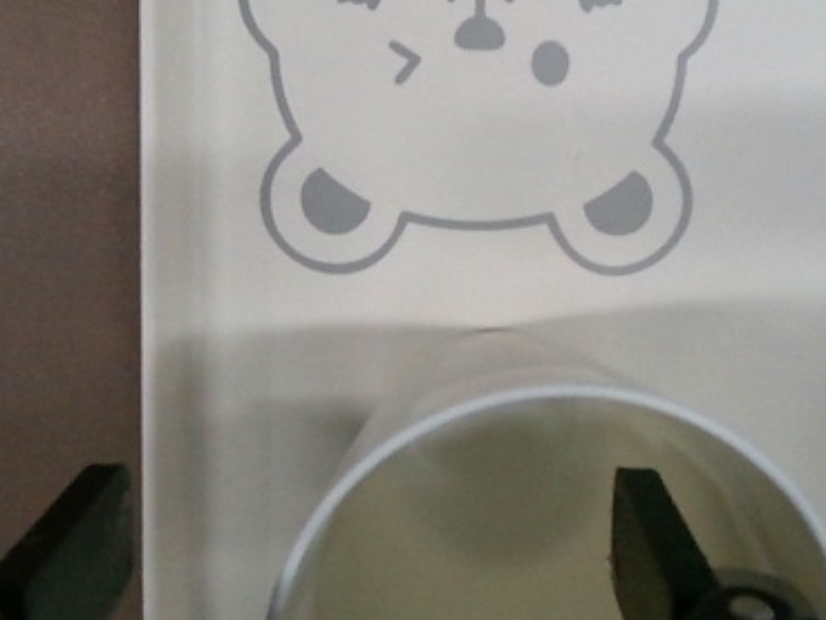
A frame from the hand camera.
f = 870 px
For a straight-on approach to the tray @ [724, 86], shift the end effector 7.6 cm right and 8.3 cm up.
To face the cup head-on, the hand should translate 1.5 cm right and 2.2 cm down.
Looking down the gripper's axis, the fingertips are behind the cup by 1.7 cm.
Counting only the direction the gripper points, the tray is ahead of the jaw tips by 3.4 cm.
